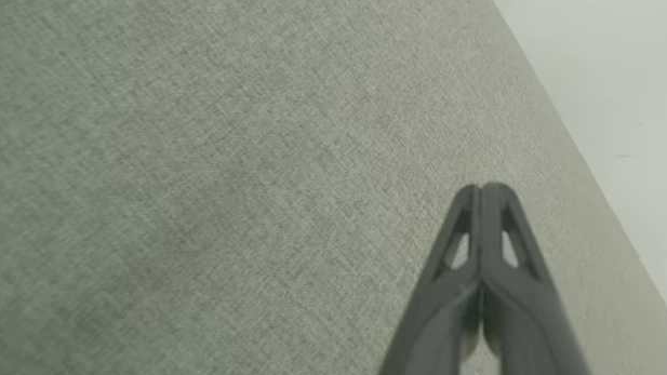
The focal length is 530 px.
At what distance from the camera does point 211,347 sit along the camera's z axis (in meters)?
0.17

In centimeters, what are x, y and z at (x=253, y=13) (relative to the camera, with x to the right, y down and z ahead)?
(-3.1, -7.0, 22.3)

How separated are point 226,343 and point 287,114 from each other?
89mm

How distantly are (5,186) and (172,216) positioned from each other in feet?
0.13

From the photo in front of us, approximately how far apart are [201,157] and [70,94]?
1.54 inches

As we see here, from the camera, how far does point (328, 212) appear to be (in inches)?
8.37

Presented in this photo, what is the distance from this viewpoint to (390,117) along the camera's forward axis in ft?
0.86

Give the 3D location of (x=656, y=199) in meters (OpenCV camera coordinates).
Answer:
(0.421, 0.016, 0.613)

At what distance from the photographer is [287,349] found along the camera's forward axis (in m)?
0.18

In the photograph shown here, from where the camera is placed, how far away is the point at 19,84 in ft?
0.53

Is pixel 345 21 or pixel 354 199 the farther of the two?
pixel 345 21

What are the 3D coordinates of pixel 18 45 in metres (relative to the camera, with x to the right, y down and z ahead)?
(-0.083, -0.038, 0.163)

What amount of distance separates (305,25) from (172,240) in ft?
0.39

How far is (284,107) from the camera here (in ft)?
0.71

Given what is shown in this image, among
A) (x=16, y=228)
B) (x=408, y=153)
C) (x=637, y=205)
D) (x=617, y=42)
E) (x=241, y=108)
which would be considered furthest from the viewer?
(x=637, y=205)

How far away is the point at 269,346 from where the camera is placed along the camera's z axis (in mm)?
180

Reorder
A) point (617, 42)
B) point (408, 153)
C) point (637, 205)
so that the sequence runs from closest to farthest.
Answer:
point (408, 153) → point (617, 42) → point (637, 205)

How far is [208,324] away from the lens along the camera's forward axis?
17.1 centimetres

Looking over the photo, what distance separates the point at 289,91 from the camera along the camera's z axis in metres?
0.22

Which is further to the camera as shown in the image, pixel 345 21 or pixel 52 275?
pixel 345 21

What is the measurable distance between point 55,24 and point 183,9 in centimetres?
4.3

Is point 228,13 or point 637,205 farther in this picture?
point 637,205

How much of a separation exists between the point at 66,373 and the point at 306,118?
11.9cm
